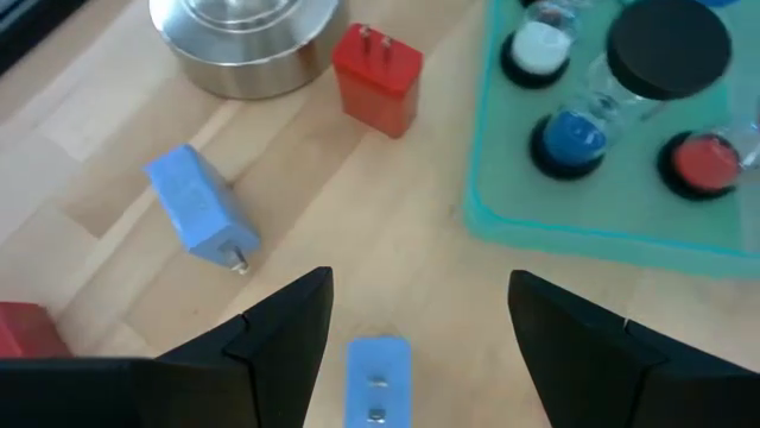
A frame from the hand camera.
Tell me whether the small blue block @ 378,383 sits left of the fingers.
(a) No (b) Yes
(b) Yes
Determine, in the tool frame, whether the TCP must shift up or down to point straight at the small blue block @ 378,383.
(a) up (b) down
(b) down
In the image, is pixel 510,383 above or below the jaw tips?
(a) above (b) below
(b) below
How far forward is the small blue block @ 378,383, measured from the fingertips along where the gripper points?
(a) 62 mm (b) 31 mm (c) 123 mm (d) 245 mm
(b) 31 mm
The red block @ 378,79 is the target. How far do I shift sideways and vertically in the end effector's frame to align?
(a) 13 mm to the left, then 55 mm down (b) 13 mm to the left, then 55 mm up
(b) 13 mm to the left, then 55 mm up
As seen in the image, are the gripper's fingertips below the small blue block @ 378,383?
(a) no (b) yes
(a) no
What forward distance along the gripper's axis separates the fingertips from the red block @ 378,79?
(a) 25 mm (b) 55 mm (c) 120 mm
(c) 120 mm
